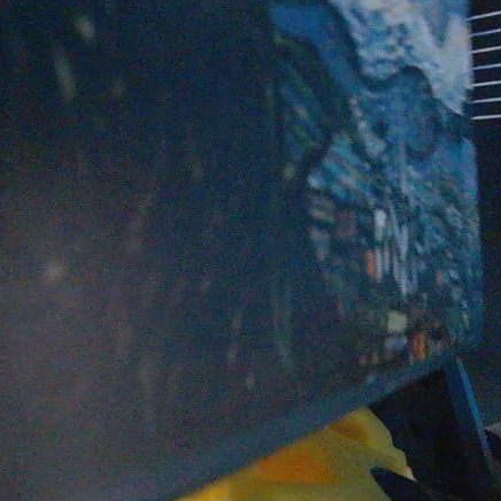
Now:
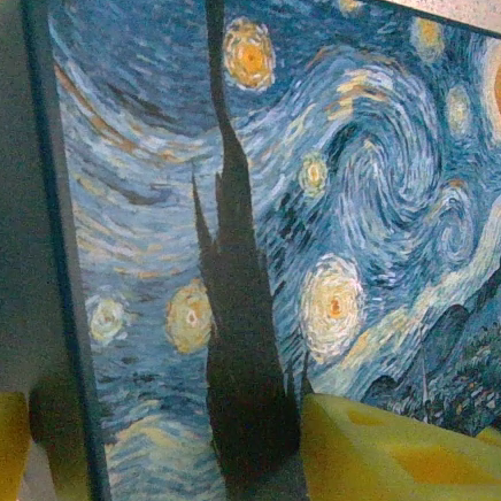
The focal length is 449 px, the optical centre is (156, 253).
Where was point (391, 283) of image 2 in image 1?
out of view
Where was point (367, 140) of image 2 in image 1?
out of view
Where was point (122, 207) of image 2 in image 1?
out of view
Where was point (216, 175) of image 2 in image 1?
out of view
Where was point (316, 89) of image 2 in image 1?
out of view
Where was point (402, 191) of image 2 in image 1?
out of view
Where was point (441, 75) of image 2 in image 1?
out of view
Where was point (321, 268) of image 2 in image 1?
out of view
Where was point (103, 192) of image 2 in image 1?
out of view
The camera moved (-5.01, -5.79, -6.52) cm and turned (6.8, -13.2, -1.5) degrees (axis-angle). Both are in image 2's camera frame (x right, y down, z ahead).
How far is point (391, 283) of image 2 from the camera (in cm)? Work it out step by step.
Match in image 1: out of view, so can't triangulate
Depth by eye ≈ 11.0 cm
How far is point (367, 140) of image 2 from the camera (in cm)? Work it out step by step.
Match in image 1: out of view, so can't triangulate
Depth by eye ≈ 10.0 cm
